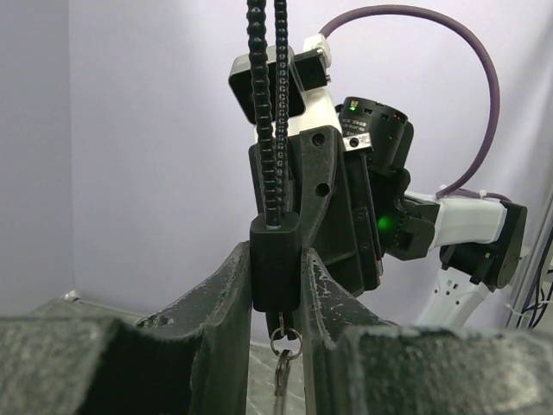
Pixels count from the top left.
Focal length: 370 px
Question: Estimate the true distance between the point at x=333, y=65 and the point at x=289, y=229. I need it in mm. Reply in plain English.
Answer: Measured point to point, the point at x=333, y=65 and the point at x=289, y=229 are 682 mm apart.

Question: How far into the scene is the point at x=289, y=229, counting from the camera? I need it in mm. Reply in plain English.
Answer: In camera coordinates, the point at x=289, y=229 has a depth of 129 mm.

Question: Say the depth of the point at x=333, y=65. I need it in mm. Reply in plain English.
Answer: In camera coordinates, the point at x=333, y=65 has a depth of 736 mm.

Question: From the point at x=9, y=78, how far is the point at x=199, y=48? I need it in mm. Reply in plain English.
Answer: distance from the point at x=9, y=78 to the point at x=199, y=48 is roughly 346 mm

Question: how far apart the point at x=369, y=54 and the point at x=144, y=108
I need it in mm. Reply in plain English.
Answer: In the real scene, the point at x=369, y=54 and the point at x=144, y=108 are separated by 479 mm, point to point.

